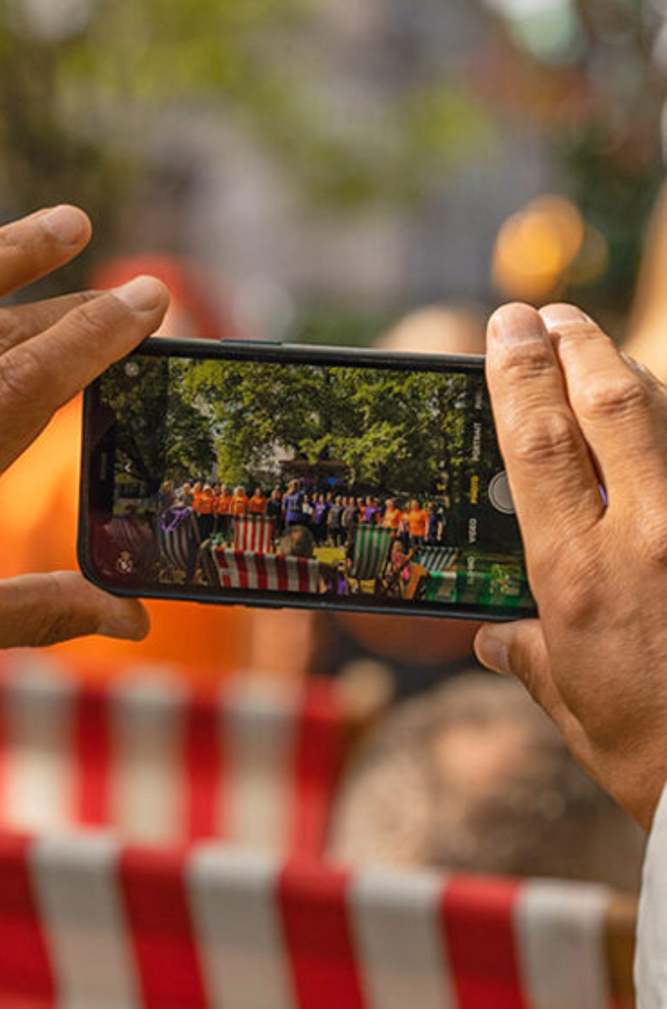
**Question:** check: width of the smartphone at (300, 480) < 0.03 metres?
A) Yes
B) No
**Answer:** B

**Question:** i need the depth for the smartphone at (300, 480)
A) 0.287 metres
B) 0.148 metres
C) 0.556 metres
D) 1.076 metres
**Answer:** C

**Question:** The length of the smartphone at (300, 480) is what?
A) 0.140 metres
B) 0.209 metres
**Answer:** A

